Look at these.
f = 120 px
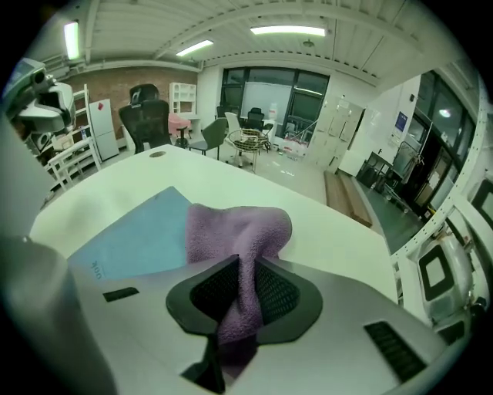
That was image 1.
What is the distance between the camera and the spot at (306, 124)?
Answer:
113.2 inches.
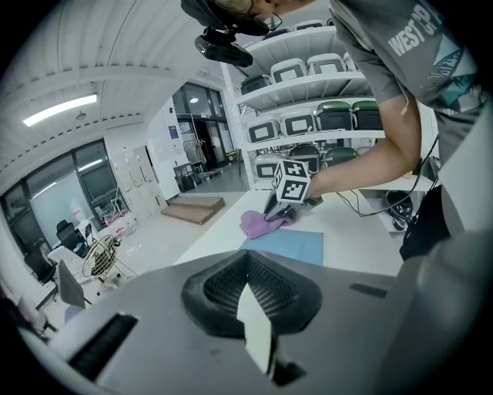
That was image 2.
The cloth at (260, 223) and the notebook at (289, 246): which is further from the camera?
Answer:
The cloth.
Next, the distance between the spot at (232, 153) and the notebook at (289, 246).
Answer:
256.7 inches.
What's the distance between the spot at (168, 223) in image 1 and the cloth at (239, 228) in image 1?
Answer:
3.6 inches.
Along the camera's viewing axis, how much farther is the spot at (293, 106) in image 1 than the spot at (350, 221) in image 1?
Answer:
102.2 inches.
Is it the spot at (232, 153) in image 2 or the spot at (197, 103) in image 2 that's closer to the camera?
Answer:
The spot at (197, 103) in image 2.
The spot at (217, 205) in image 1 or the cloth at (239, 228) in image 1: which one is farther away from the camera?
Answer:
The spot at (217, 205) in image 1.
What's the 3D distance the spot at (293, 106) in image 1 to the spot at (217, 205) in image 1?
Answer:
160.2 inches.
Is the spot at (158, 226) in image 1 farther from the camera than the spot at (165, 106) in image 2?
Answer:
No.
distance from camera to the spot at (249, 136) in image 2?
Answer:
41.3 inches.
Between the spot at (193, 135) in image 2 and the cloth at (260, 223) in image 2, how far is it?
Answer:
209.6 inches.
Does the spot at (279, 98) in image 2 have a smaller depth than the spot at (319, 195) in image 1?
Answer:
Yes.
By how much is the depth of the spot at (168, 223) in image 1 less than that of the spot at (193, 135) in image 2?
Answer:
167.9 inches.
